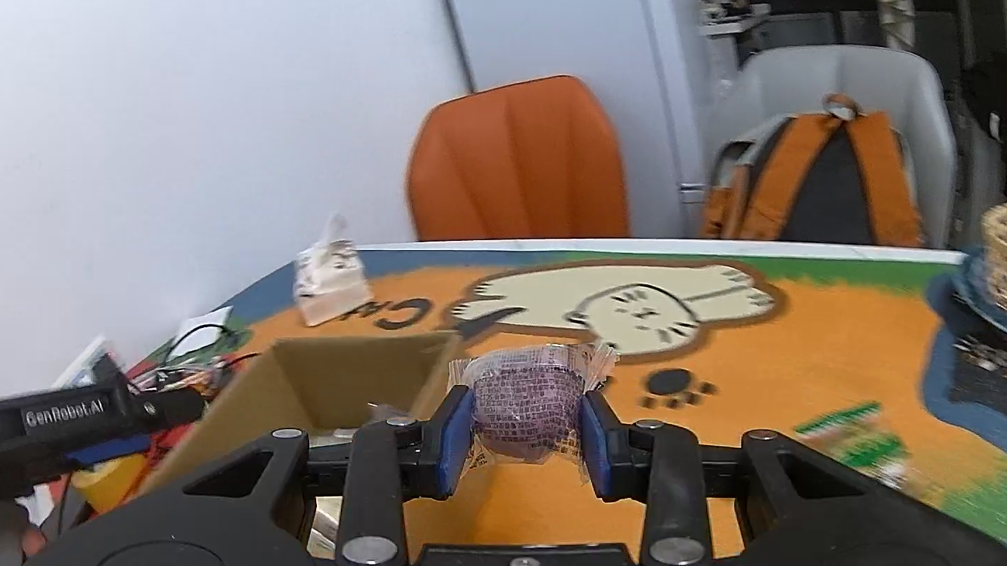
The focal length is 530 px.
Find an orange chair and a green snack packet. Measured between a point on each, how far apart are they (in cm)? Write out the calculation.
Orange chair: at (517, 162), depth ≈ 114.0 cm
Green snack packet: at (854, 432), depth ≈ 24.1 cm
Difference in the image plane ≈ 38.9 cm
Depth difference = 114.0 - 24.1 = 89.9 cm
Total distance = √(difference in the image plane² + depth difference²) = √(38.9² + 89.9²) = 98.0 cm
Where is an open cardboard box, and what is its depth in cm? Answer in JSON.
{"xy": [341, 373], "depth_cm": 32.8}
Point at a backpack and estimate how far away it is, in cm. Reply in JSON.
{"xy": [819, 183], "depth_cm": 67.5}
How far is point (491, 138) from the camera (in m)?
1.133
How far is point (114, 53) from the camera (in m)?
0.569
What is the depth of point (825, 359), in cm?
33.0
